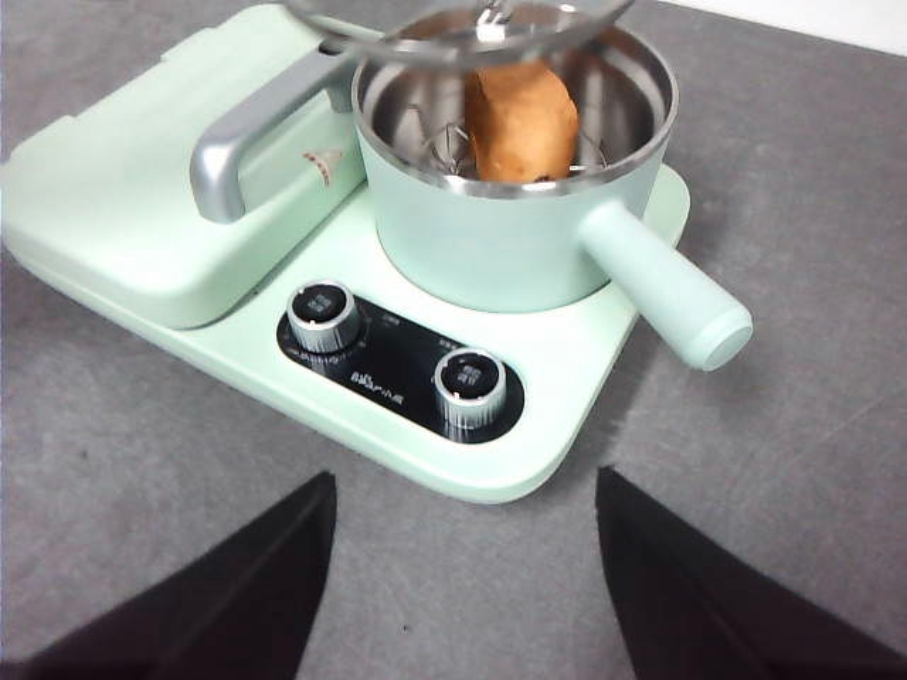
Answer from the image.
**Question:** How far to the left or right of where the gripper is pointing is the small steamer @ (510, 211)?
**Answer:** right: 1.9 cm

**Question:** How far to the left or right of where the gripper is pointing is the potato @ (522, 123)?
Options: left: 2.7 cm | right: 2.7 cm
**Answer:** right: 2.7 cm

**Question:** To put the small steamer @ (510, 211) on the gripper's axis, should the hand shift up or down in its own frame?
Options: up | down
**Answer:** up

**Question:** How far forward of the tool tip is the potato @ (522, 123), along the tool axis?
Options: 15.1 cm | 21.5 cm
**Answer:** 21.5 cm

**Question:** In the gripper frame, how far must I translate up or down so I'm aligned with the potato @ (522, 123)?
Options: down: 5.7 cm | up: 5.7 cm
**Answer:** up: 5.7 cm

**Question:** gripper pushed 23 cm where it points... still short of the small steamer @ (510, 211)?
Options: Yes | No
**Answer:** No

